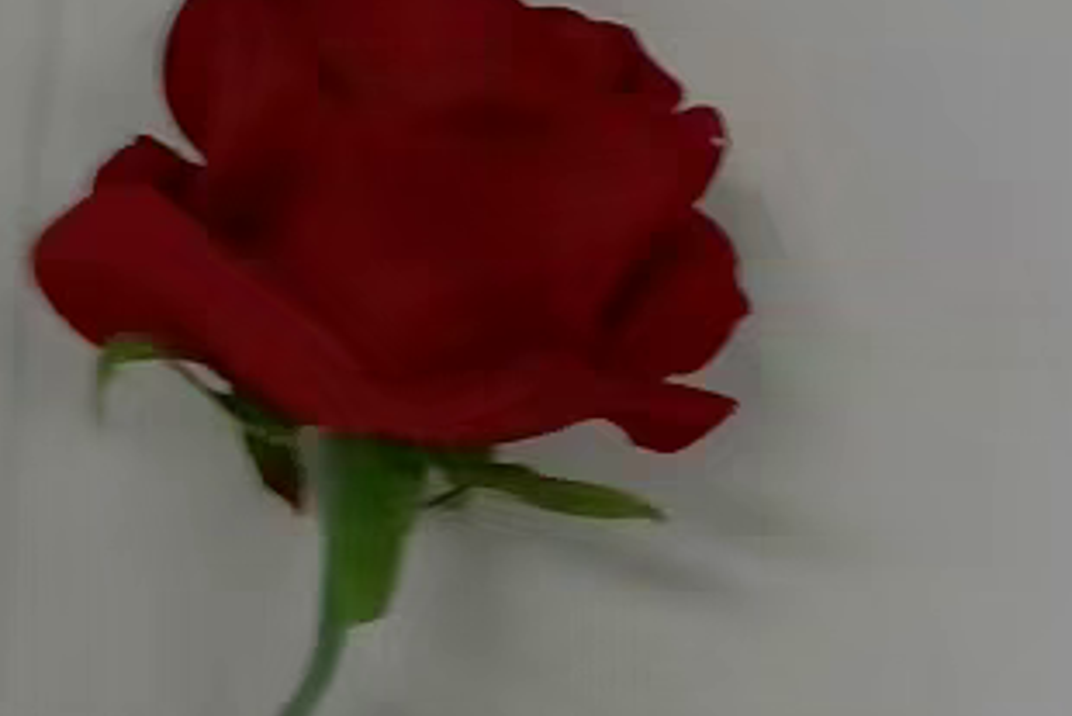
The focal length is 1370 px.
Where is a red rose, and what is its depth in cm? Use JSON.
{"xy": [399, 191], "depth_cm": 15.9}
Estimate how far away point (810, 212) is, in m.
0.216
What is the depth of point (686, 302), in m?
0.188
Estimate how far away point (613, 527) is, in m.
0.234
